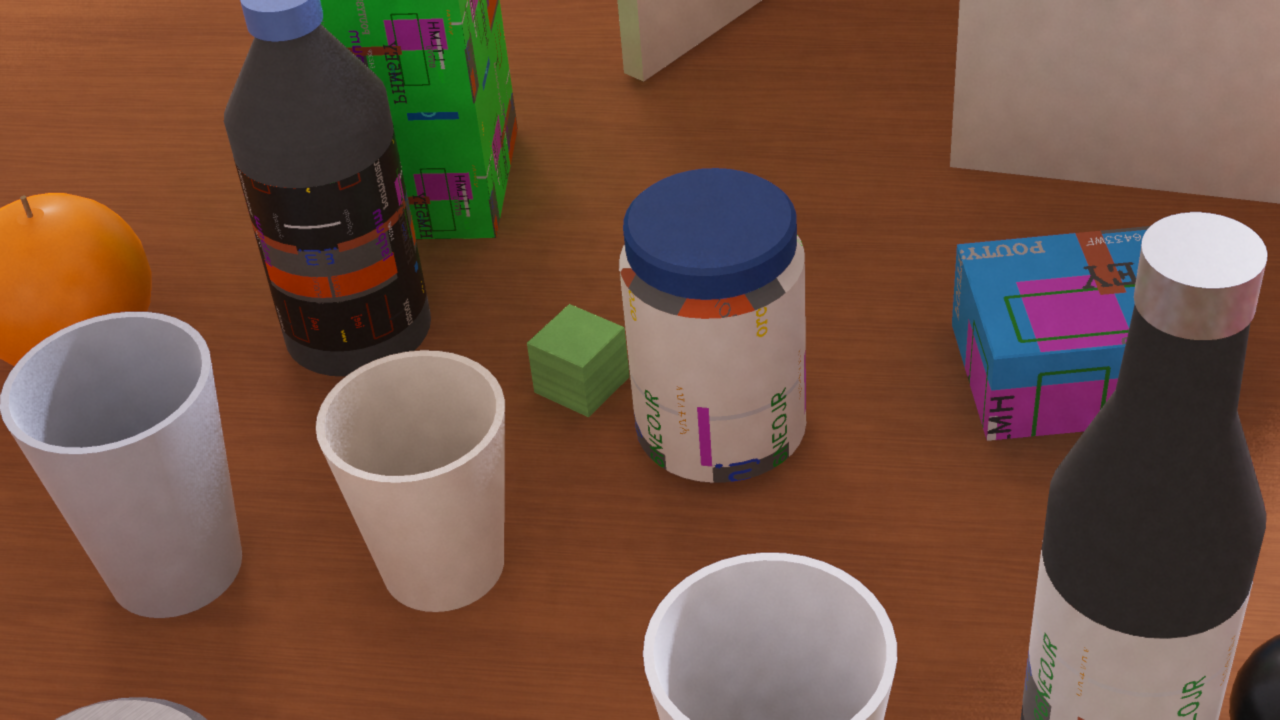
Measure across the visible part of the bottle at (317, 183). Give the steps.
Physical size: about 6.5 cm
Endpoints: (245, 198), (401, 166)
Size in the image = sqrt((401 - 245)^2 + (198 - 166)^2) = 159 px
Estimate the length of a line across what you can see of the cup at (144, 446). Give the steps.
Physical size: about 11.6 cm
Endpoints: (69, 326), (231, 582)
Size in the image = sqrt((231 - 69)^2 + (582 - 326)^2) = 303 px
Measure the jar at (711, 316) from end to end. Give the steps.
Physical size: about 12.5 cm
Endpoints: (710, 168), (714, 482)
Size in the image = sqrt((714 - 710)^2 + (482 - 168)^2) = 314 px
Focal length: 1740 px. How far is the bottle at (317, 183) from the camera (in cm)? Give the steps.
Depth = focal length * physical size / size in the image = 1740 * 6.5 / 159 = 71.1 cm
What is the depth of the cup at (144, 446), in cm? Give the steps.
Depth = focal length * physical size / size in the image = 1740 * 11.6 / 303 = 66.6 cm
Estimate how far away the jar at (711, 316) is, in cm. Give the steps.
Depth = focal length * physical size / size in the image = 1740 * 12.5 / 314 = 69.3 cm
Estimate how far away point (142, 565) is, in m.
0.648
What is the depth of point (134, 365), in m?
0.663
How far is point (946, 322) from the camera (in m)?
0.768
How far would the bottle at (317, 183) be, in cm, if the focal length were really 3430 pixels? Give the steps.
Depth = focal length * physical size / size in the image = 3430 * 6.5 / 159 = 140.2 cm
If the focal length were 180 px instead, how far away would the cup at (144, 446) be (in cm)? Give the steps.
Depth = focal length * physical size / size in the image = 180 * 11.6 / 303 = 6.9 cm
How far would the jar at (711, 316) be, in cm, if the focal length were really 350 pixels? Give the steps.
Depth = focal length * physical size / size in the image = 350 * 12.5 / 314 = 13.9 cm
